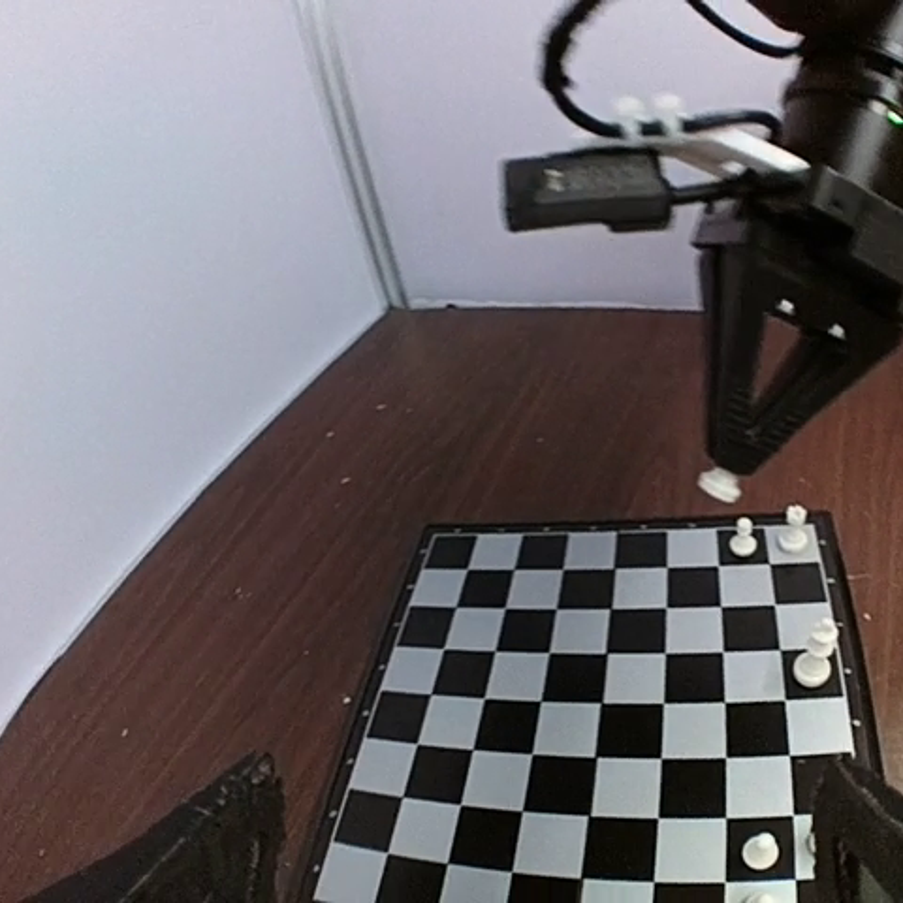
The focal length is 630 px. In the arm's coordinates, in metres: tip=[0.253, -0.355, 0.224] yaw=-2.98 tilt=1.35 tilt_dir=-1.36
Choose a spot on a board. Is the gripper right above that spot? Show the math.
Board: at (587, 719)
Going straight down, the gripper lands: below the picture
Error right in the picture ≈ -0.017 m
Error up in the picture ≈ 0.126 m
Picture right, in the arm's axes = (cos(yaw), sin(yaw)) = (cos(-2.98), sin(-2.98)) = (-0.987, -0.161)
Picture up, in the arm's axes = (-sin(yaw), cos(yaw)) = (0.161, -0.987)
Move = error right × picture right + error up × picture up = -0.017 × (-0.987, -0.161) + 0.126 × (0.161, -0.987) = (0.037, -0.122) m
New position = tip + move = (0.253, -0.355) + (0.037, -0.122) = (0.290, -0.477) m
Length of the move = √(0.037² + (-0.122)²) = 0.127 m
Lined up (within 0.02 m)? 0.127 ≥ 0.02, so no
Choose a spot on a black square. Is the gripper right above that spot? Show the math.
Black square: at (755, 723)
Going straight down, the gripper lands: below the picture
Error right in the picture ≈ 0.067 m
Error up in the picture ≈ 0.113 m
Picture right, in the arm's axes = (cos(yaw), sin(yaw)) = (cos(-2.98), sin(-2.98)) = (-0.987, -0.161)
Picture up, in the arm's axes = (-sin(yaw), cos(yaw)) = (0.161, -0.987)
Move = error right × picture right + error up × picture up = 0.067 × (-0.987, -0.161) + 0.113 × (0.161, -0.987) = (-0.048, -0.122) m
New position = tip + move = (0.253, -0.355) + (-0.048, -0.122) = (0.205, -0.477) m
Length of the move = √((-0.048)² + (-0.122)²) = 0.131 m
Lined up (within 0.02 m)? 0.131 ≥ 0.02, so no
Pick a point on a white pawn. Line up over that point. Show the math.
White pawn: at (742, 544)
Going straight down, the gripper lands: below the picture
Error right in the picture ≈ 0.084 m
Error up in the picture ≈ 0.231 m
Picture right, in the arm's axes = (cos(yaw), sin(yaw)) = (cos(-2.98), sin(-2.98)) = (-0.987, -0.161)
Picture up, in the arm's axes = (-sin(yaw), cos(yaw)) = (0.161, -0.987)
Move = error right × picture right + error up × picture up = 0.084 × (-0.987, -0.161) + 0.231 × (0.161, -0.987) = (-0.046, -0.242) m
New position = tip + move = (0.253, -0.355) + (-0.046, -0.242) = (0.207, -0.597) m
Length of the move = √((-0.046)² + (-0.242)²) = 0.246 m
Already lined up (within 0.02 m)? 0.246 ≥ 0.02, so no
